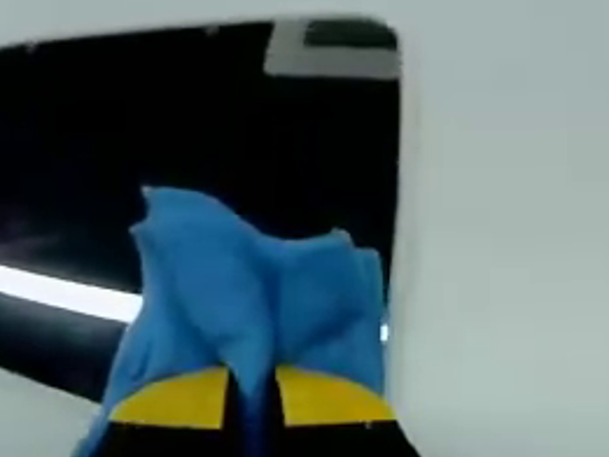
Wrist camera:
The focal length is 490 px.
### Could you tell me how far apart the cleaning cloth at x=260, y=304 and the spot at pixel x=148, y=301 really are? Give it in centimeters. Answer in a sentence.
A string stretched from the cleaning cloth at x=260, y=304 to the spot at pixel x=148, y=301 would measure 3 centimeters.

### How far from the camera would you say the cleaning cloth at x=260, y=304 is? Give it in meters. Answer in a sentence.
The cleaning cloth at x=260, y=304 has a depth from the camera of 0.12 meters.

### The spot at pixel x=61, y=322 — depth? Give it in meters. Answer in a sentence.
From where the picture was taken, the spot at pixel x=61, y=322 is about 0.15 meters away.

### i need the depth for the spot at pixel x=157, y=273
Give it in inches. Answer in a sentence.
The z-distance from the camera to the spot at pixel x=157, y=273 is 5 inches.

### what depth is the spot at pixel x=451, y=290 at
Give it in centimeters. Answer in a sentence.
From the viewpoint of this photo, the spot at pixel x=451, y=290 is 15 centimeters away.

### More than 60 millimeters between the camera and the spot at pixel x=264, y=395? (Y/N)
Y

